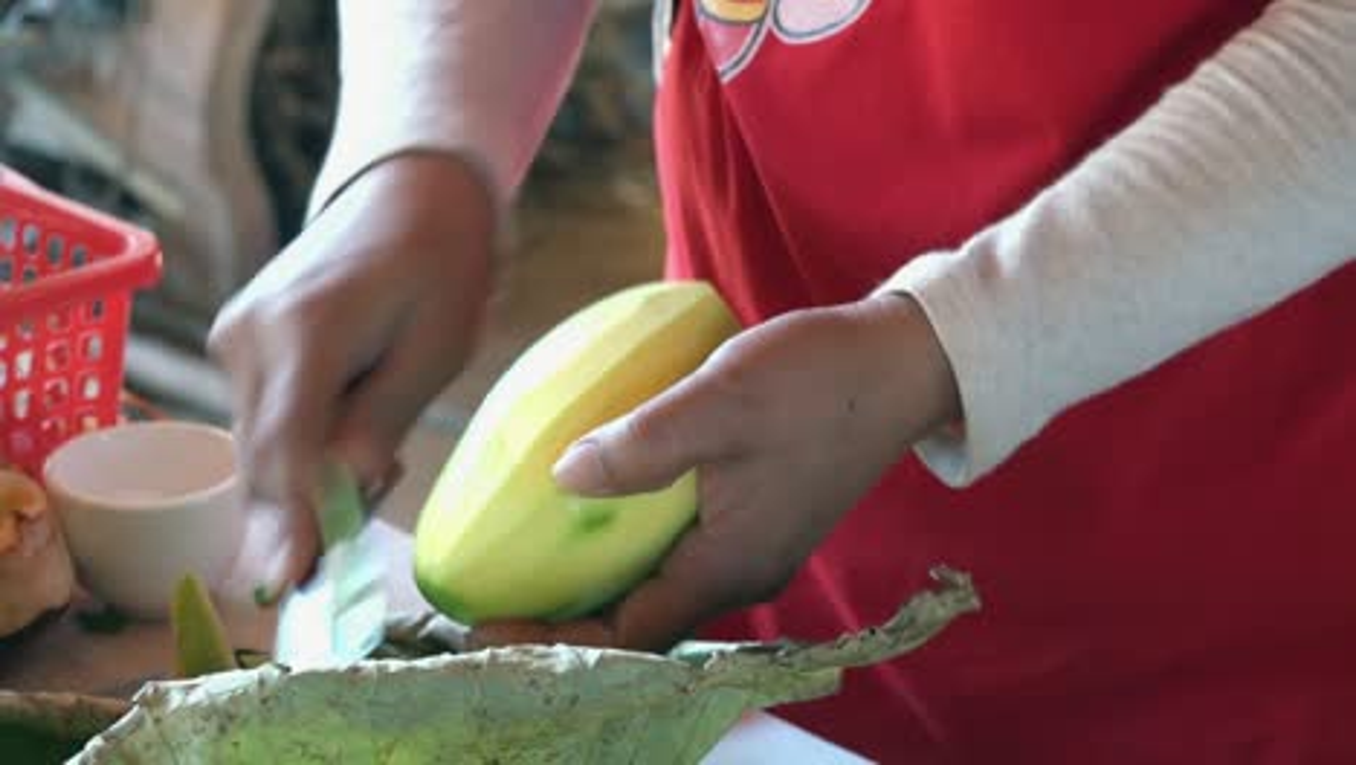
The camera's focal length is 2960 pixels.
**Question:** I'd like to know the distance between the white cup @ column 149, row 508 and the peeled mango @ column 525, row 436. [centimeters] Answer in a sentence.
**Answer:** The segment joining the white cup @ column 149, row 508 and the peeled mango @ column 525, row 436 has a length of 25.1cm.

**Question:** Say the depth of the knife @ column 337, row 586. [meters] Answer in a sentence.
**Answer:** The knife @ column 337, row 586 is at a depth of 1.085m.

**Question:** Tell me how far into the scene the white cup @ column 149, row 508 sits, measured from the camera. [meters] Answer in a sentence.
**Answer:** From where the picture was taken, the white cup @ column 149, row 508 is about 1.244m away.

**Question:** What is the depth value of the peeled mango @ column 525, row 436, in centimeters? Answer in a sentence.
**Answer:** Along the camera's viewing axis, the peeled mango @ column 525, row 436 is 106.0cm out.

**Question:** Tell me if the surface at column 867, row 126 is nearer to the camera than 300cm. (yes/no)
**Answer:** yes

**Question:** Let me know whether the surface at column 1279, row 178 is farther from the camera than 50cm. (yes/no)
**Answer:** yes

